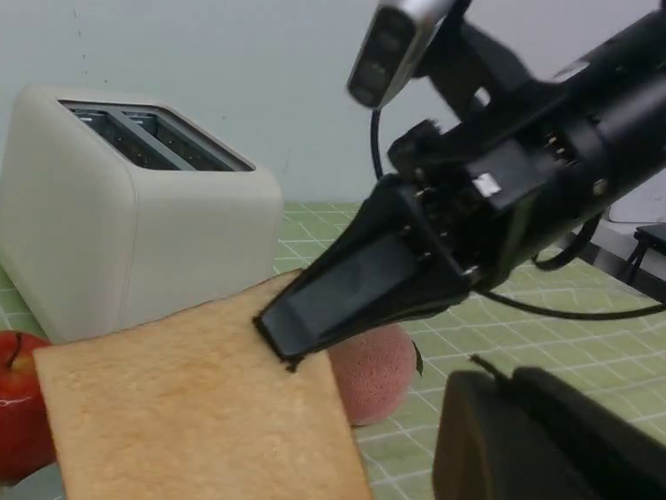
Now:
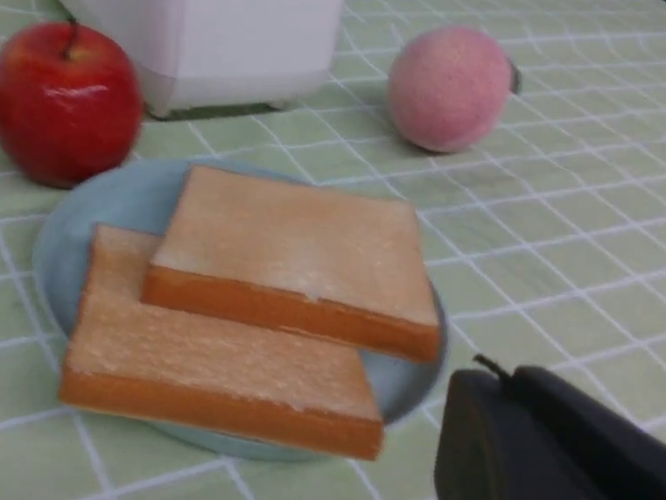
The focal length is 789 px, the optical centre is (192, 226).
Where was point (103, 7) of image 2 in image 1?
[45, 301]
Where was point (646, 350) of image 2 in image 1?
out of view
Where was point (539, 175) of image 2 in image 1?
hidden
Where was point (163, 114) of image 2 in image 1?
hidden
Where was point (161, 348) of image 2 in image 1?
out of view
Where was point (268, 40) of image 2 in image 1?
hidden
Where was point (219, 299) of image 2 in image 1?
out of view
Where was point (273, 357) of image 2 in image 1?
out of view
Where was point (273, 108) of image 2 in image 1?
hidden
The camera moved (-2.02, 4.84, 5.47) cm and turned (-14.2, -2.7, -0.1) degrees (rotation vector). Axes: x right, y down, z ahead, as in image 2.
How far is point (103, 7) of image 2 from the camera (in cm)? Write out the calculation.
In image 1: (45, 301)
Lens distortion: small
With the camera's turn undone = (45, 301) rotated by (14.2, 2.7, 0.1) degrees = (82, 104)
Disparity in y = 104 - 7 = 97 px
Pixels from centre = 104 - 226 = -122 px
Depth = (focal length * move down - pixels from centre * move ahead) / disparity = (789 * 4.84 - (-122) * 5.47) / 97 = (3818.76 - (-667.34)) / 97 = 4486.1 / 97 = 46.2 cm
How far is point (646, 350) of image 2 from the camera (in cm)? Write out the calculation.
In image 1: out of view, so can't triangulate
Depth ~ 38.6 cm
